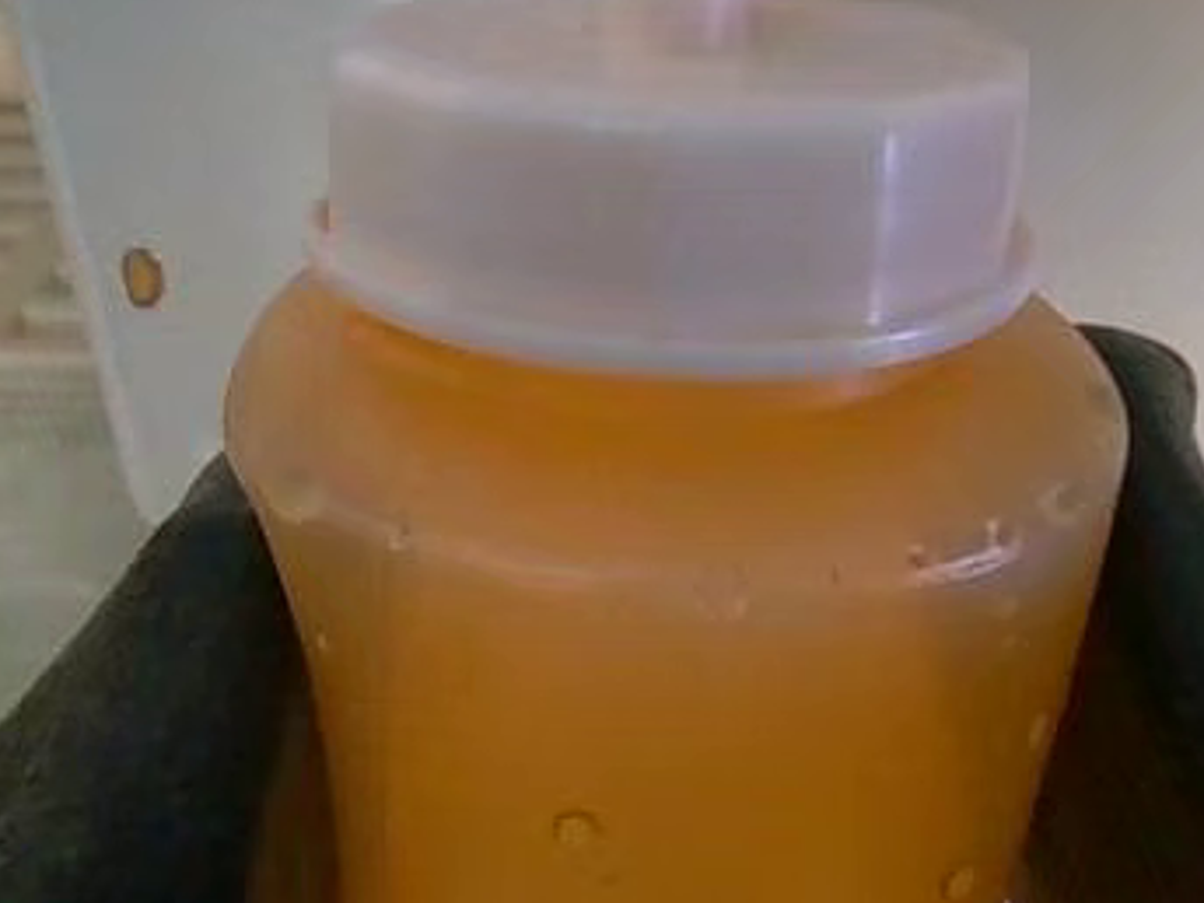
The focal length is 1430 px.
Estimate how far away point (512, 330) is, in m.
0.060
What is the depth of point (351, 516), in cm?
6.2
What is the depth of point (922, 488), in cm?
6.1
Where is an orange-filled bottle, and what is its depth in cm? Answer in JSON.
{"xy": [677, 449], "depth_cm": 6.0}
